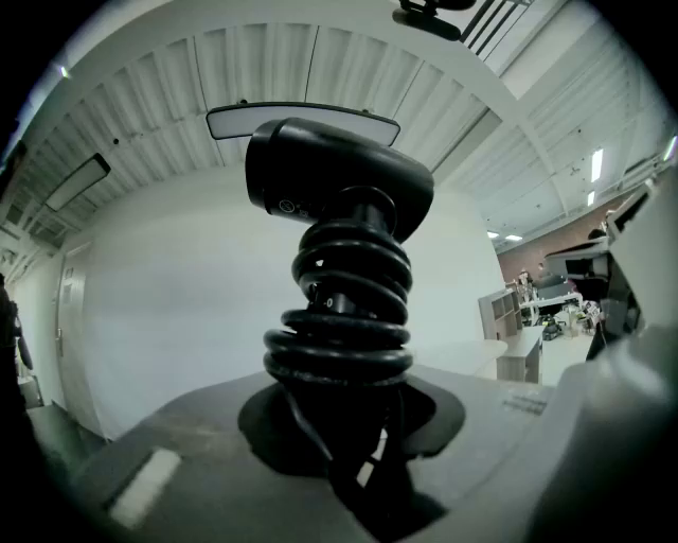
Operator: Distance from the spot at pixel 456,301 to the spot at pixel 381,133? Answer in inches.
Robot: The distance is about 59.0 in.
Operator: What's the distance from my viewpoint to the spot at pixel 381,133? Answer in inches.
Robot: Estimated at 32.2 in.
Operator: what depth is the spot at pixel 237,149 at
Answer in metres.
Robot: Looks like 1.011 m.
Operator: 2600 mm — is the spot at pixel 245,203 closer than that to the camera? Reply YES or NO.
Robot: YES
